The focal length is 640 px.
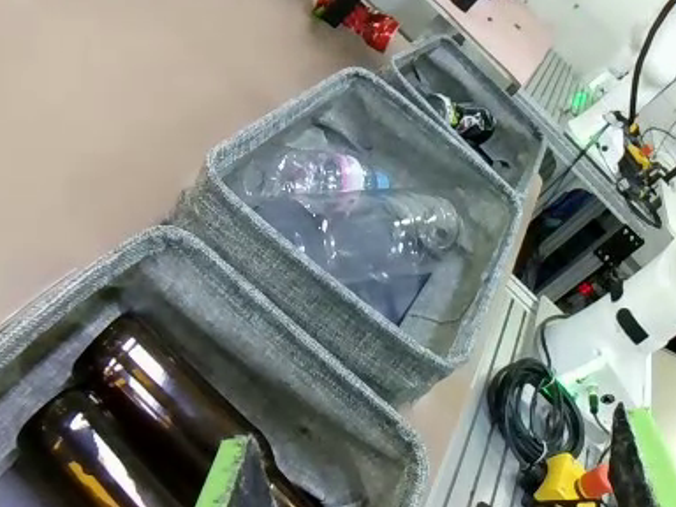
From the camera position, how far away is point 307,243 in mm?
546

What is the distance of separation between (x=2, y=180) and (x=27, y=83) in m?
0.109

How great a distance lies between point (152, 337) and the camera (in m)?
0.346

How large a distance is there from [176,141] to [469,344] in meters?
0.300

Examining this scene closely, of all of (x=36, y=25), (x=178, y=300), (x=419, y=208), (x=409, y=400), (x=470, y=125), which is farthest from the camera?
(x=470, y=125)

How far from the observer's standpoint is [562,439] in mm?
812

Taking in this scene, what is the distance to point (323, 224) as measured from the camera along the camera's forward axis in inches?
22.75

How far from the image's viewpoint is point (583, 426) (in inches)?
33.67

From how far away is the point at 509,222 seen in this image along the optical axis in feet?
1.910

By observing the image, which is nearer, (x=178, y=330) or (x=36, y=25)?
(x=178, y=330)

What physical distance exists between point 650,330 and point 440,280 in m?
0.407

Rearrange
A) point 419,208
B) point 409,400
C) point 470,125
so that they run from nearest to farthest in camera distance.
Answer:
point 409,400 → point 419,208 → point 470,125

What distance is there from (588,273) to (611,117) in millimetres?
545

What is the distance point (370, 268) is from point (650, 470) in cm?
47.7

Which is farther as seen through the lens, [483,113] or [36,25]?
[483,113]

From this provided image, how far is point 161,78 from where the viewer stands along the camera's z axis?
1.881 feet

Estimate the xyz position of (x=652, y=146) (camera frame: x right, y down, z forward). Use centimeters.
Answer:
(120.9, -42.3, 224.5)

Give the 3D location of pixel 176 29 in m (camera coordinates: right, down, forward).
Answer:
(-0.174, -0.237, 0.637)

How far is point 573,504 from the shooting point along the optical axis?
0.691 metres

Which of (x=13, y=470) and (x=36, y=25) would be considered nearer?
(x=13, y=470)

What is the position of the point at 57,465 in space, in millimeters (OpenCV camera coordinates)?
(-140, 102, 281)

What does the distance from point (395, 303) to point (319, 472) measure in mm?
202

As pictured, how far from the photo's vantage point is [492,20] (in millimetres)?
2055
